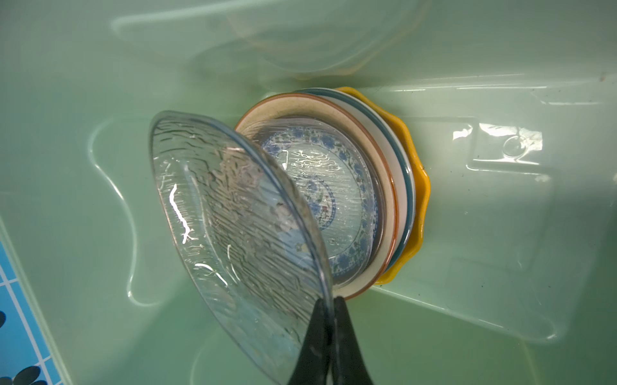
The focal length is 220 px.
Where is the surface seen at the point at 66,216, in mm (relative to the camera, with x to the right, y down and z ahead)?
(-161, 16, 136)

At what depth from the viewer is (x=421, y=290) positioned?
0.727 ft

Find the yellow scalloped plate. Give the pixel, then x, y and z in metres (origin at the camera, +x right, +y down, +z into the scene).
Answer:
(421,200), at (0.084, 0.009, 0.178)

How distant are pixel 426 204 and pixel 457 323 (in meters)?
0.121

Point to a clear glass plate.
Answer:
(233,216)

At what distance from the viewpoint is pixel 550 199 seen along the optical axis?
16.3 centimetres

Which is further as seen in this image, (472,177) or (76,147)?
(472,177)

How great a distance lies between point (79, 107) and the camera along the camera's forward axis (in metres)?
0.131

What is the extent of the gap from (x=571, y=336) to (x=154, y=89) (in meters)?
0.370

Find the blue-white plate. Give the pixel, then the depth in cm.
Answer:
(334, 200), 19.1 cm

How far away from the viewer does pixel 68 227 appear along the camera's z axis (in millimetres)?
138

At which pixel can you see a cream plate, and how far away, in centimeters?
(317, 108), 16.4 centimeters

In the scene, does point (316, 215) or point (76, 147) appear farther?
point (316, 215)

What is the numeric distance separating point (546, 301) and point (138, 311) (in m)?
0.338

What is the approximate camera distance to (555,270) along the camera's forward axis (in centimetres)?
17.1

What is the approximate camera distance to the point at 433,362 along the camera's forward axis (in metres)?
0.177

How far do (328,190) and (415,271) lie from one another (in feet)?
0.401

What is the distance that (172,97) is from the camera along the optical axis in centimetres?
17.0

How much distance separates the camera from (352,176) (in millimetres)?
175

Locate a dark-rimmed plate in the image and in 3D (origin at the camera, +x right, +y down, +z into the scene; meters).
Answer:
(408, 186), at (0.067, -0.001, 0.165)

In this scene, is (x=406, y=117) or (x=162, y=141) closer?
(x=162, y=141)

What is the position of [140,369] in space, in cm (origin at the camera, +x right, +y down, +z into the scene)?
(-14.1, 13.2, 16.8)
